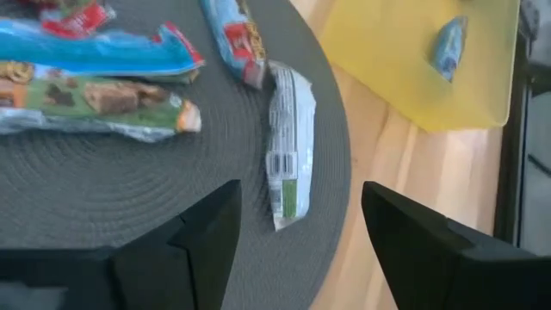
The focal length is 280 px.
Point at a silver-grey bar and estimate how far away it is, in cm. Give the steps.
Position in the image: (288, 141)
Endpoints: (286, 226), (292, 68)
Size in the image = sqrt((292 - 286)**2 + (226 - 68)**2) = 158 px
Physical size ~ 12.1 cm
Depth = focal length * physical size / size in the image = 280 * 12.1 / 158 = 21.4 cm
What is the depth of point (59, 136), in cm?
16.3
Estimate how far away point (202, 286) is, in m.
0.071
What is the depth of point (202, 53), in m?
0.211
